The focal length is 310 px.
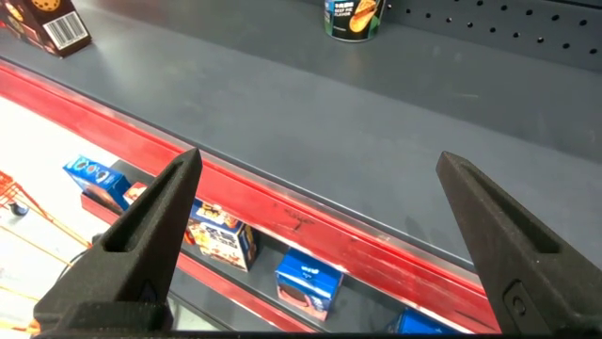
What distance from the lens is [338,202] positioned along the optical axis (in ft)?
0.842

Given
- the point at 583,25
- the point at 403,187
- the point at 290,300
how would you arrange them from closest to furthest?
the point at 403,187
the point at 583,25
the point at 290,300

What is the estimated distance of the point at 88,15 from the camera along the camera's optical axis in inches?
17.01

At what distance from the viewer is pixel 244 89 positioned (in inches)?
13.28

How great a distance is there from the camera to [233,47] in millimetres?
387

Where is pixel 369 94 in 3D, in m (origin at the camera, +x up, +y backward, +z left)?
(0.084, -0.336, -0.077)

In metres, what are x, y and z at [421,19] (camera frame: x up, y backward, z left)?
(0.204, -0.408, -0.166)

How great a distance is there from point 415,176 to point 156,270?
240mm

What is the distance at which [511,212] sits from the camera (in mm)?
89

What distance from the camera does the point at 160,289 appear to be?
0.086m

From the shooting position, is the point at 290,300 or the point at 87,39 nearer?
the point at 87,39

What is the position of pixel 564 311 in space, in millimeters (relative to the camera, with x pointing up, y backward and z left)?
(-29, -63, -56)

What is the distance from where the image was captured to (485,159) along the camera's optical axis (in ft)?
0.948

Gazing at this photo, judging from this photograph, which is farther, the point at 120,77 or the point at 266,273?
the point at 266,273

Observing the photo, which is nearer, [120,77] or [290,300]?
[120,77]

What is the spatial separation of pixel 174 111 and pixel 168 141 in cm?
4.2

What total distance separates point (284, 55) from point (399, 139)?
0.589ft

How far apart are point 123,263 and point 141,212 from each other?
0.021 meters

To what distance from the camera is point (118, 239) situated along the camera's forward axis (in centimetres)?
8.1

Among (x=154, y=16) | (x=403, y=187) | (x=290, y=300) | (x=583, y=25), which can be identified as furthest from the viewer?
(x=290, y=300)

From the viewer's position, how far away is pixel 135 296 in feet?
0.237

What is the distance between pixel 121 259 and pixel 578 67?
1.662 feet

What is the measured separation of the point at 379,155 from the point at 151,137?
219mm
